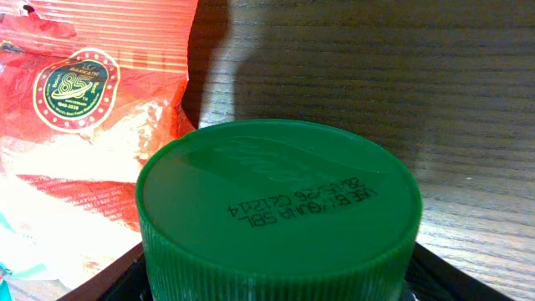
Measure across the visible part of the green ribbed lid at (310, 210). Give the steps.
Actual span ≈ 6.4 cm
Endpoints: (138, 210), (421, 210)
Apparent span = 421 − 138 = 283 px
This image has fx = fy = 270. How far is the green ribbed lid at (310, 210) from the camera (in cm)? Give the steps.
Distance = focal length × actual span / apparent span = 270 × 6.4 / 283 = 6.1 cm
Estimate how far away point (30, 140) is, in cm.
8.5
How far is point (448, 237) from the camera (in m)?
0.099
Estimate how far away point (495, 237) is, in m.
0.094
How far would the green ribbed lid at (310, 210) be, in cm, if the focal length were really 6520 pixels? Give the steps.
Distance = focal length × actual span / apparent span = 6520 × 6.4 / 283 = 147.4 cm
